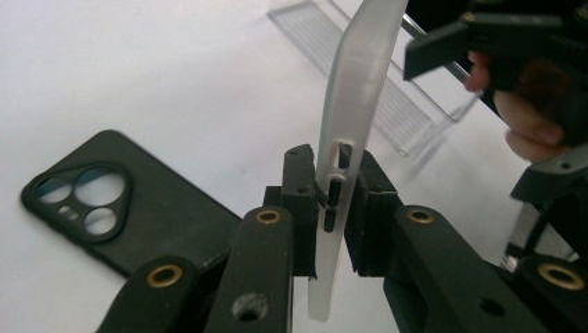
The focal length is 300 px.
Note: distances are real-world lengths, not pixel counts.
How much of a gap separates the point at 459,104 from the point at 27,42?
50.8 centimetres

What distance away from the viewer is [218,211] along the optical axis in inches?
8.96

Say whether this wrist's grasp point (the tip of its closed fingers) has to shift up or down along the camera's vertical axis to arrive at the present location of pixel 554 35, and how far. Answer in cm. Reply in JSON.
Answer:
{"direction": "up", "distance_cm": 7.2}

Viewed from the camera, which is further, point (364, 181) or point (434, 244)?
point (364, 181)

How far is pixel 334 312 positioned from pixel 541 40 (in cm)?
22.3

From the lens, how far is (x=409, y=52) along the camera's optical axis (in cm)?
18.2

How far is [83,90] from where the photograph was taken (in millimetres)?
244

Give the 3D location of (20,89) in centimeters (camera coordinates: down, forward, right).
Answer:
(-5.8, 22.5, -20.7)

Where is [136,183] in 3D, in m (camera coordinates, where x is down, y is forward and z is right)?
(0.012, 0.215, -0.113)

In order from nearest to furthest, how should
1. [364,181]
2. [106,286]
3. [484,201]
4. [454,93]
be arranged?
1. [364,181]
2. [106,286]
3. [484,201]
4. [454,93]

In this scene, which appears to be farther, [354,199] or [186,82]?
[186,82]

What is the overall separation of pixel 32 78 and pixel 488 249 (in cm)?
46.2

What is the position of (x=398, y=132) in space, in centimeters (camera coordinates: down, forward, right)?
(-4.2, 36.5, 12.7)

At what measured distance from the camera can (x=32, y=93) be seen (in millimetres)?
227

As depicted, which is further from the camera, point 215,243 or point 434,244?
point 215,243

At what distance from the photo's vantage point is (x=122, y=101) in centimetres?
25.2

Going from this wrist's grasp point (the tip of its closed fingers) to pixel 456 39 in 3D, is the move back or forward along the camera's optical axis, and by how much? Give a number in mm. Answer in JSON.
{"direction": "forward", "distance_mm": 68}

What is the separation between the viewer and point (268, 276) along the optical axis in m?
0.055

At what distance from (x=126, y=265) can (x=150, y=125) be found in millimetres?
116

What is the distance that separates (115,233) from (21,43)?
0.185 metres

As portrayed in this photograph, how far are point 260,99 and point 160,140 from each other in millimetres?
108

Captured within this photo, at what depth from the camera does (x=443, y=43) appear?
0.180 meters

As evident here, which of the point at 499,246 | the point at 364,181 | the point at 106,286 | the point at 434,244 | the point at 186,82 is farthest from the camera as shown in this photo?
the point at 499,246

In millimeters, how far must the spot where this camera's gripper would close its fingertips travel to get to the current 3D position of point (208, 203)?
141

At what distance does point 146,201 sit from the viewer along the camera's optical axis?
21.1cm

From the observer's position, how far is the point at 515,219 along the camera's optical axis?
1.228ft

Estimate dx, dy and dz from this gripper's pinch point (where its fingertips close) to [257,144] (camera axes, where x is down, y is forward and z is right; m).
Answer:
(-0.022, 0.171, -0.044)
